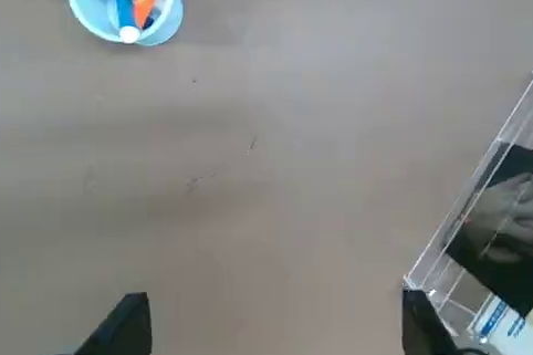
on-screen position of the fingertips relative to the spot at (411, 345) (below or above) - Above.
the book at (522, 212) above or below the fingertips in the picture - Above.
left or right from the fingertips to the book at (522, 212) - Right.
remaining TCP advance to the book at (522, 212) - 31 centimeters.
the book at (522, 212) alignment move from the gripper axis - Right by 25 centimeters, down by 6 centimeters.
